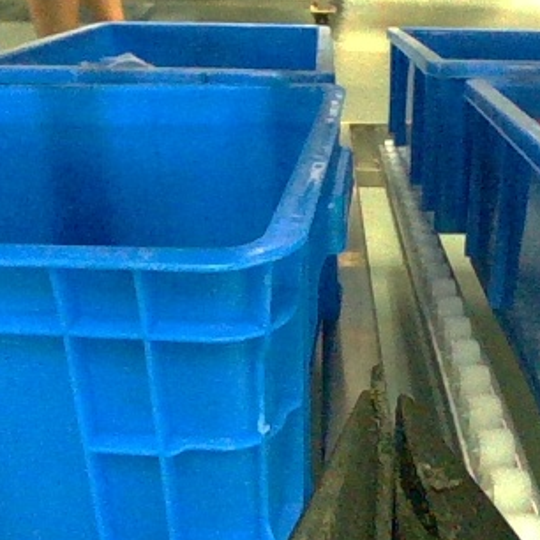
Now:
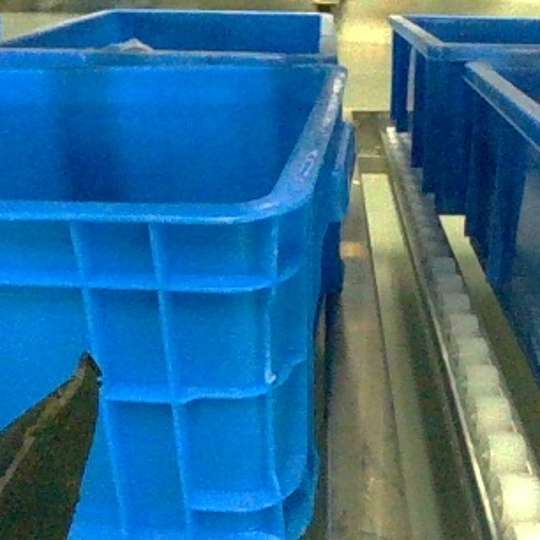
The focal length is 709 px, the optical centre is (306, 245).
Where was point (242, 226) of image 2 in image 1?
[233, 274]
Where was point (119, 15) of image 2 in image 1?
[113, 27]
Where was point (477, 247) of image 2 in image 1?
[478, 269]
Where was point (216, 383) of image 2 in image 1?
[206, 434]
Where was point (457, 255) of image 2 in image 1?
[458, 275]
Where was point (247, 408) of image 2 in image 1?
[240, 459]
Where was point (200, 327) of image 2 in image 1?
[189, 377]
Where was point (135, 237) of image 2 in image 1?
[119, 283]
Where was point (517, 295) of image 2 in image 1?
[520, 321]
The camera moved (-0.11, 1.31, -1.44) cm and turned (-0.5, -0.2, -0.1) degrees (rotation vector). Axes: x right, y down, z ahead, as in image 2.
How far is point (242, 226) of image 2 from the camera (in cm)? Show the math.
Match in image 1: (233, 274)
Lens distortion: small
With the camera's turn undone = (233, 274) rotated by (0.5, 0.2, 0.1) degrees = (235, 268)
Parallax in y = 268 - 226 = 42 px
Pixels from centre = 268 - 245 = 23 px
Depth = (focal length * move down - pixels from centre * move ahead) / parallax = (709 * 1.31 - 23 * (-1.44)) / 42 = (928.79 - (-33.12)) / 42 = 961.91 / 42 = 22.9 cm
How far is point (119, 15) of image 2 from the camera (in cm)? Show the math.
Match in image 1: (113, 27)
Lens distortion: small
With the camera's turn undone = (113, 27) rotated by (0.5, 0.2, 0.1) degrees = (116, 20)
Parallax in y = 20 - 15 = 5 px, too small to triangulate
Estimated depth ~ 104.0 cm
